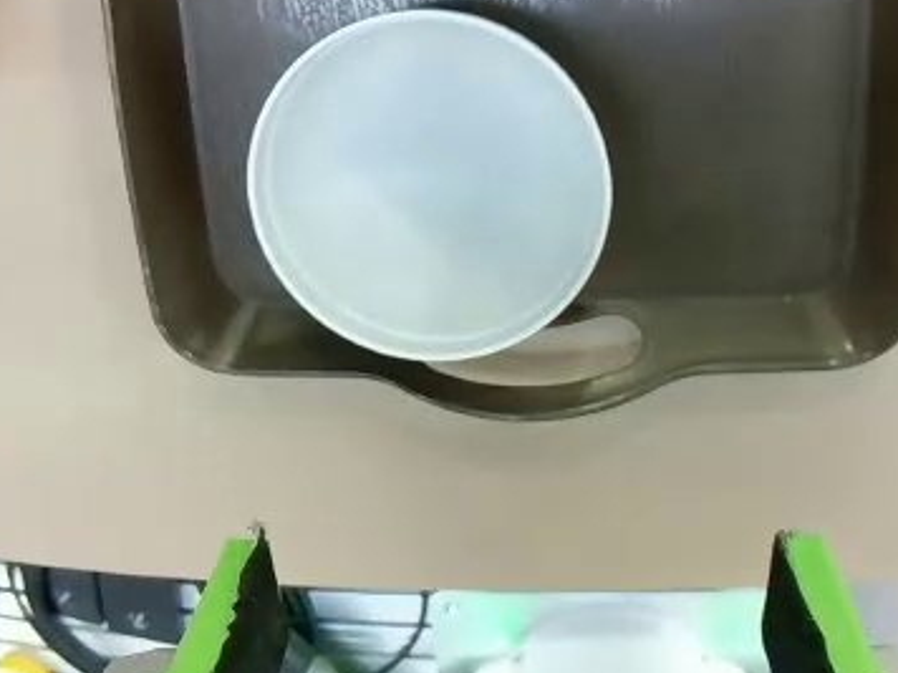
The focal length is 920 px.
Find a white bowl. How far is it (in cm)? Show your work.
Location: (430, 172)
Edges: (350, 28), (510, 346)
Apparent size = sqrt((510 - 350)^2 + (346 - 28)^2) = 356 px
True size: about 11.3 cm
Depth = focal length * true size / apparent size = 920 * 11.3 / 356 = 29.2 cm
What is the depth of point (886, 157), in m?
0.311
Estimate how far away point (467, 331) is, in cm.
30.4
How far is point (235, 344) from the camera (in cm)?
34.2
